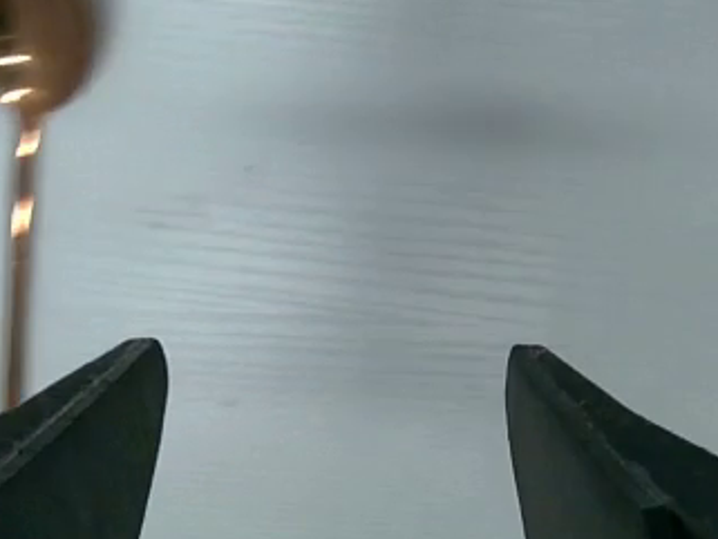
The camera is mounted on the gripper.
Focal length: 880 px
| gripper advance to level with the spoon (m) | 0.102 |
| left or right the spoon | left |
